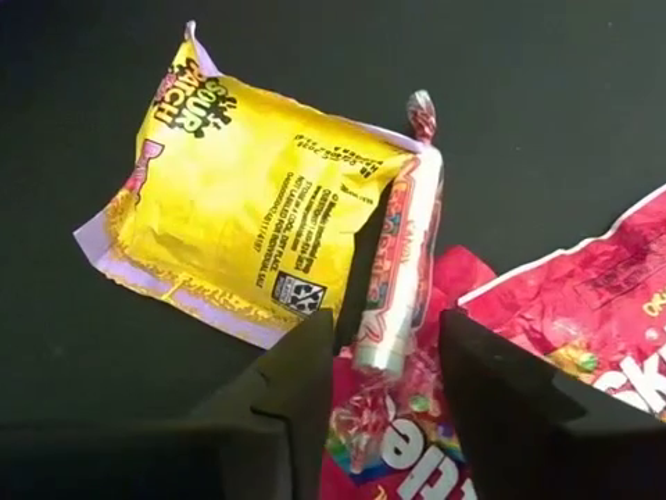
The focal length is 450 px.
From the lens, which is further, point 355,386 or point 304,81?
point 304,81

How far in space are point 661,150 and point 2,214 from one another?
19.4 cm

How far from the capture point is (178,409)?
0.376 ft

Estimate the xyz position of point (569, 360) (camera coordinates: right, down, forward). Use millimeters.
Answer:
(55, 26, 103)

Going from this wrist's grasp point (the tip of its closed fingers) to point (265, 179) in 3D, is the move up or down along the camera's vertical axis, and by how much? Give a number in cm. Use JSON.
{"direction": "up", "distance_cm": 3.7}

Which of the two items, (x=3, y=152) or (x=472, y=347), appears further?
(x=3, y=152)

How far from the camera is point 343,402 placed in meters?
0.106

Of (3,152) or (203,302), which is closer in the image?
(203,302)

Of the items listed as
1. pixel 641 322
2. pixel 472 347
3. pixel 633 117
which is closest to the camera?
pixel 472 347

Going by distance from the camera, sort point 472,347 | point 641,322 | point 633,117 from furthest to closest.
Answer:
point 633,117 → point 641,322 → point 472,347

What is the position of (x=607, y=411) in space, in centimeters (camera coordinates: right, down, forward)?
(3.7, 2.2, 5.9)

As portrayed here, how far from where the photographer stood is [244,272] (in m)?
0.115

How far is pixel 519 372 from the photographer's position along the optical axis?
7.2 cm

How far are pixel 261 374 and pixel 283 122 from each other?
0.241 feet

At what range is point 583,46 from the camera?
13.9 centimetres

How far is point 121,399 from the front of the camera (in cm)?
11.7

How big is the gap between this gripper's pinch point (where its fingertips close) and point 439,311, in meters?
0.013

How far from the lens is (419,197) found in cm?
11.7

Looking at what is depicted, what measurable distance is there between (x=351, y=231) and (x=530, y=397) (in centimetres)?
6.0

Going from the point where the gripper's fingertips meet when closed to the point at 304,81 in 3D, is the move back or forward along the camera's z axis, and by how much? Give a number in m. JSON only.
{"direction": "forward", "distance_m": 0.034}

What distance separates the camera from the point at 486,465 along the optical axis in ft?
0.253

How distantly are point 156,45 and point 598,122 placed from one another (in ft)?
0.467

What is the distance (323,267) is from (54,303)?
7.6 cm

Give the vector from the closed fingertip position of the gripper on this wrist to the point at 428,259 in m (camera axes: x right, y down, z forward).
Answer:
(0.010, -0.017, 0.007)

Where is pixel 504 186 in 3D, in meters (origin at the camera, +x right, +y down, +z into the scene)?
(0.049, -0.018, 0.127)

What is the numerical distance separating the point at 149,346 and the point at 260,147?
60 mm

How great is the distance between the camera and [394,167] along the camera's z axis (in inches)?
4.65
